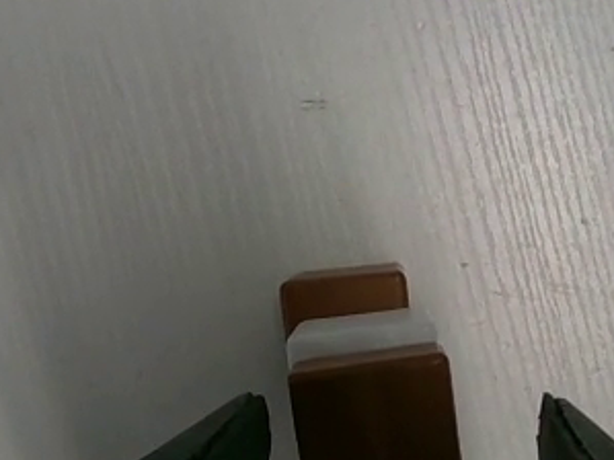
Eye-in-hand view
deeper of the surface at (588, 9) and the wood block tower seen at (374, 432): the surface at (588, 9)
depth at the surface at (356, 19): 0.217 metres
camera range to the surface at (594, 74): 0.211 metres
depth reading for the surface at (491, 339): 0.215 metres
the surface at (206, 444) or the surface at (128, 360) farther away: the surface at (128, 360)
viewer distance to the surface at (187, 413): 0.222 metres
